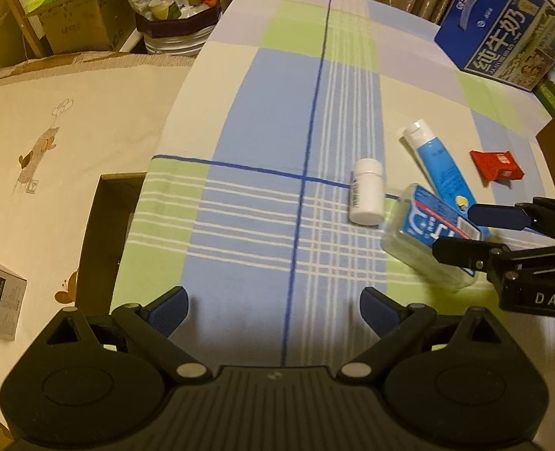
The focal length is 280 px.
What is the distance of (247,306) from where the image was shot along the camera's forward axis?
0.592 ft

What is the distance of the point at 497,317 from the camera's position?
194 mm

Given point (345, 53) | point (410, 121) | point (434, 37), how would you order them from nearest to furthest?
point (410, 121) < point (345, 53) < point (434, 37)

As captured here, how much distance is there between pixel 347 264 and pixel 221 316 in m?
0.095

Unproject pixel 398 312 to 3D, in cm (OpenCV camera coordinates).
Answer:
(4.7, 3.4, 9.9)

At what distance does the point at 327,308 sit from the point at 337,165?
0.117m

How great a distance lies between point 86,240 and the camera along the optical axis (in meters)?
0.312

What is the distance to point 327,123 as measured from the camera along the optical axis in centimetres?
24.6

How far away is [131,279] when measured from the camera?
0.577ft

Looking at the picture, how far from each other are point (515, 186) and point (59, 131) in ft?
2.989

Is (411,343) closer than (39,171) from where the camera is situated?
Yes

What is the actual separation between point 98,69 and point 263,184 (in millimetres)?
782

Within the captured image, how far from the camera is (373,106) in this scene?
0.869ft

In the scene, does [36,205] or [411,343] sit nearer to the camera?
[411,343]

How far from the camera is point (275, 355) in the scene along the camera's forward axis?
17.0cm

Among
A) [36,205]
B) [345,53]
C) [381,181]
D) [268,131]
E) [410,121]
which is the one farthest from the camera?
[36,205]

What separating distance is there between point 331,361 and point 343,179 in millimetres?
140

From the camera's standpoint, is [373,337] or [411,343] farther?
[373,337]

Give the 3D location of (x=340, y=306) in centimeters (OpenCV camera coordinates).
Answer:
(4.3, 5.6, 18.8)

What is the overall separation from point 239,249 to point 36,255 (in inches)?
19.95

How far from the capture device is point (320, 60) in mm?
283

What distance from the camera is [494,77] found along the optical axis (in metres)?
0.345

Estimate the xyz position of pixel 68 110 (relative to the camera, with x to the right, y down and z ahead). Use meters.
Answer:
(-0.554, -0.305, 0.553)
